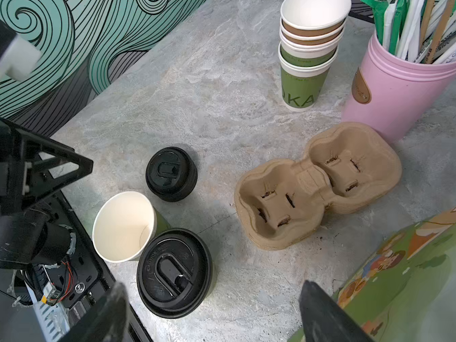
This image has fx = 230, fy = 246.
Prompt: Is it more than 75 cm in a straight line from the gripper's fingertips to the black sip lid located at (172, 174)?
Response: no

Prompt: From the gripper, is the cup toward the left or right edge of the image?
Response: left

